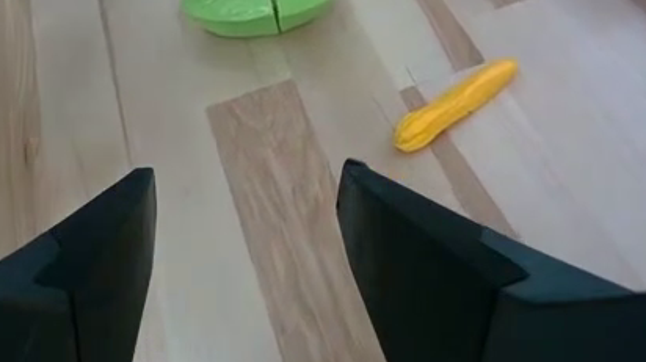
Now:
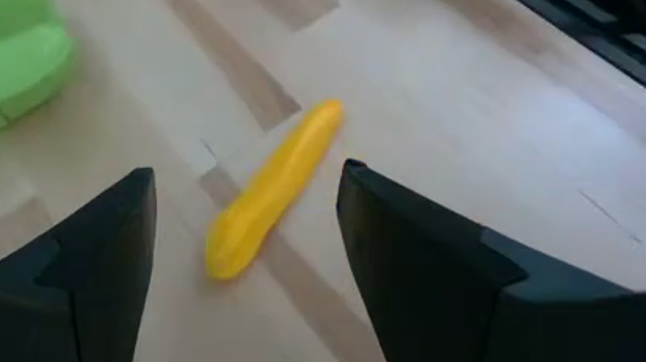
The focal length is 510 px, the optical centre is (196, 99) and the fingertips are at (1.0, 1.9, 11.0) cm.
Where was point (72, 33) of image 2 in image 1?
out of view
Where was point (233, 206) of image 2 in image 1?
[419, 111]
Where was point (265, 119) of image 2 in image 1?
[456, 63]
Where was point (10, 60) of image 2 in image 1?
out of view
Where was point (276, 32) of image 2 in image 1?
[481, 6]
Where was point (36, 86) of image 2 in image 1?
[309, 11]
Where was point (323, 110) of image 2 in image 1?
[501, 65]
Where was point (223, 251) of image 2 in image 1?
[406, 136]
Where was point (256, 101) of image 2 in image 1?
[452, 50]
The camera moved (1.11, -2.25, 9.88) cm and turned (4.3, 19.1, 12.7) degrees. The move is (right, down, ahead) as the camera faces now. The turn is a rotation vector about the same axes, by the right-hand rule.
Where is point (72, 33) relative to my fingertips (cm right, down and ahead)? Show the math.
Same point in image 1: out of view, so can't triangulate
Depth by eye ≈ 19.5 cm
Right of the camera = (x − centre x) × depth / focal length = (72 − 196) × 19.5 / 510 = -4.7 cm
Down from the camera = (y − centre y) × depth / focal length = (33 − 99) × 19.5 / 510 = -2.5 cm
Offset = (right, down, depth) − fingertips = (-4.7, -2.5, 19.5) − (1.0, 1.9, 11.0) = (-5.7, -4.4, 8.5) cm
Is that point where the fingertips would close? no
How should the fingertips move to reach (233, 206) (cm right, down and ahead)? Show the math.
Same point in image 1: (419, 111)
Lens distortion: small
Without the rotation = (419, 111) rotated by (-4.3, -19.1, -12.7) degrees = (239, 119)
Parallax in y = 119 − 206 = -87 px
Pixels from centre = 119 − 99 = 20 px
Depth = (focal length × move down − pixels from centre × move ahead) / parallax = (510 × (-2.25) − 20 × 9.88) / (-87) = (-1147.5 − 197.6) / (-87) = -1345.1 / (-87) = 15.5 cm
Right of the camera = (x − centre x) × depth / focal length = (233 − 196) × 15.5 / 510 = 1.1 cm
Down from the camera = (y − centre y) × depth / focal length = (206 − 99) × 15.5 / 510 = 3.3 cm
Offset = (right, down, depth) − fingertips = (1.1, 3.3, 15.5) − (1.0, 1.9, 11.0) = (0.1, 1.4, 4.5) cm
Is that point where the fingertips would close? no
